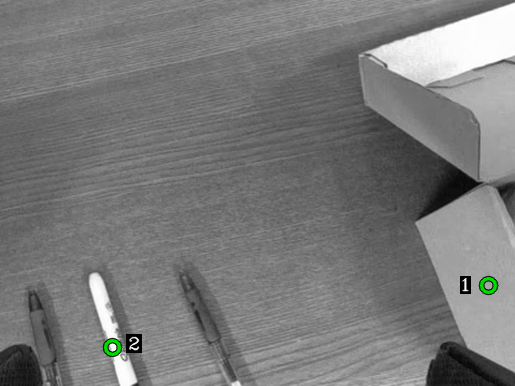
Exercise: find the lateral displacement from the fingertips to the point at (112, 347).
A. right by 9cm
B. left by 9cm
B.
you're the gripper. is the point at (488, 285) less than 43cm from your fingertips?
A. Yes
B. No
A.
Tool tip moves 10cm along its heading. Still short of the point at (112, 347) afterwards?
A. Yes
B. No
A.
